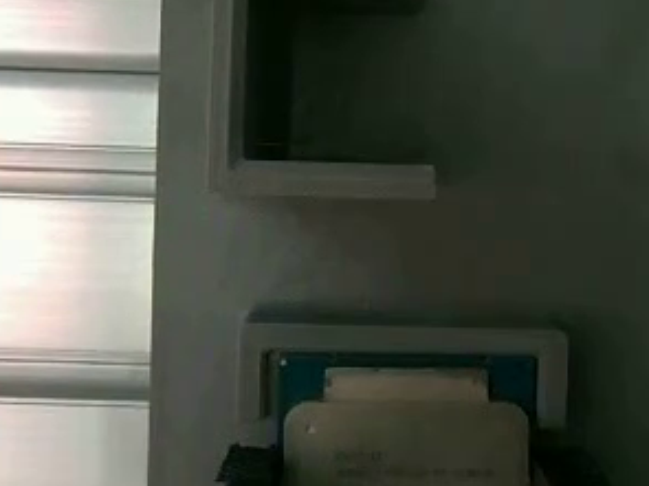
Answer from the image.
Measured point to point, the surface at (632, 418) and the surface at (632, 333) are 0.016 meters apart.
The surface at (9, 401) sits 0.173 meters from the camera.
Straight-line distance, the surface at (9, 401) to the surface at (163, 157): 0.056 meters.
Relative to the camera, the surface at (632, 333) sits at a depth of 0.166 meters.
